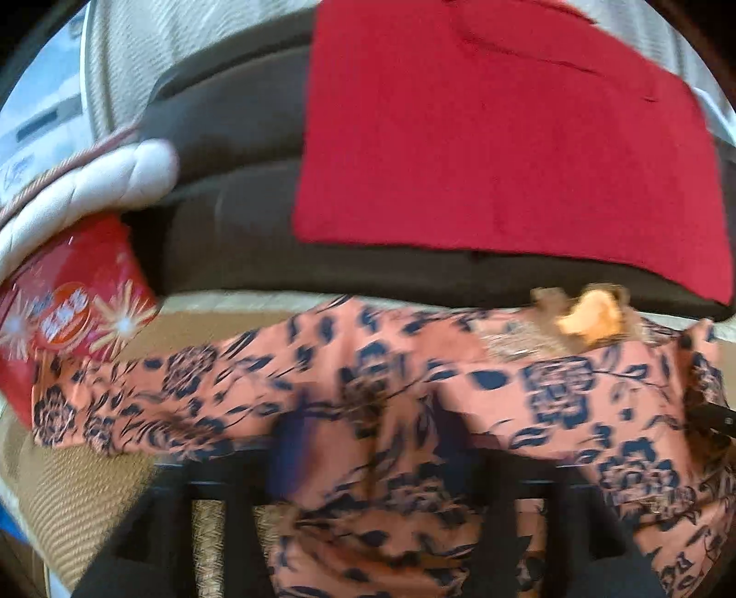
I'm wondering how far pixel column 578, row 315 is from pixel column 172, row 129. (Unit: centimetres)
roughly 69.4 centimetres

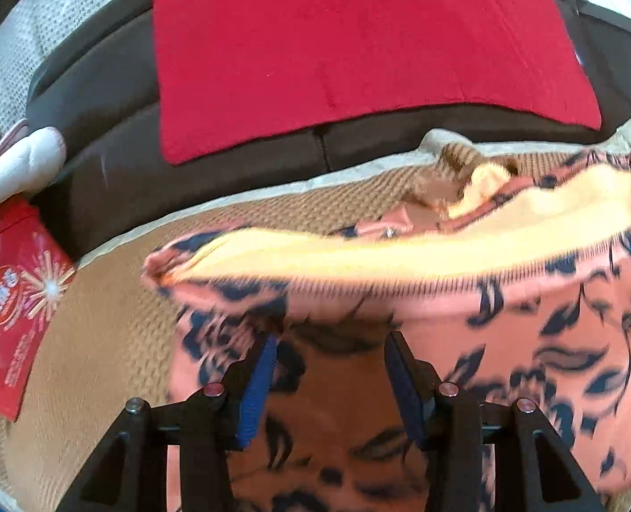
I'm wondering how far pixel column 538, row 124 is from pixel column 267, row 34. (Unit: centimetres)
roughly 46.7 centimetres

